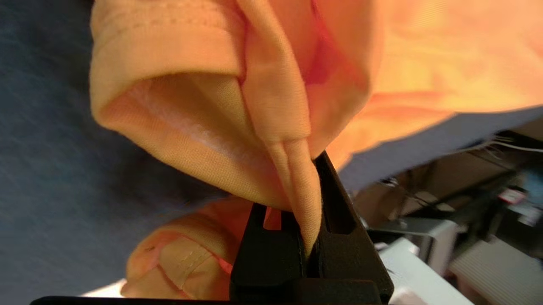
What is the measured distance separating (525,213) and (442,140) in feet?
1.000

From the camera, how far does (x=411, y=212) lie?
44.4 centimetres

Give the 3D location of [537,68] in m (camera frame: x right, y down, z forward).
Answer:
(0.217, -0.071, 0.221)

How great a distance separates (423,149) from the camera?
0.885 feet

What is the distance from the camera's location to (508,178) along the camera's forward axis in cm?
47.0

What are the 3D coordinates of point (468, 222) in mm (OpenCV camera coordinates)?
(326, 109, 448)

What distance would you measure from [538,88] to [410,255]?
24.8 cm

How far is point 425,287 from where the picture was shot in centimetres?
34.0

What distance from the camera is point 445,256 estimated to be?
434 millimetres

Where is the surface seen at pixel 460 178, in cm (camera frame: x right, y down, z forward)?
(82.7, 9.5, 118.4)

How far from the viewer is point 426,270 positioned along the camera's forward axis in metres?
0.359

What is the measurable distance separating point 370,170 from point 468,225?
34.1 centimetres

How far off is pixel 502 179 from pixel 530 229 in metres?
0.086

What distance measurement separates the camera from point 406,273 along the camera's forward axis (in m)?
0.359

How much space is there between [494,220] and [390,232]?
207 millimetres

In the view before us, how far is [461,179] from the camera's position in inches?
46.52

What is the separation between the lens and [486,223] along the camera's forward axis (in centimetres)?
47.4

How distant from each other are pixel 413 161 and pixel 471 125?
0.086 metres
